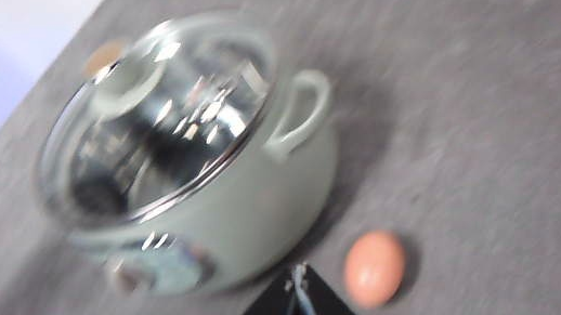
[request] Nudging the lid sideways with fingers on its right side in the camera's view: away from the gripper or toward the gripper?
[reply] Away from the gripper
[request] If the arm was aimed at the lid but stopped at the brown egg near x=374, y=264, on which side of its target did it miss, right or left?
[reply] Right
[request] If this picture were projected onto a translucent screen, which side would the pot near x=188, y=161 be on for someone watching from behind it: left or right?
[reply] Right
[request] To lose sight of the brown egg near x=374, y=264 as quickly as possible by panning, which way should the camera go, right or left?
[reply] Left
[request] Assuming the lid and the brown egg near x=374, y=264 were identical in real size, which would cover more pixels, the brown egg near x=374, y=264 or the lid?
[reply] The brown egg
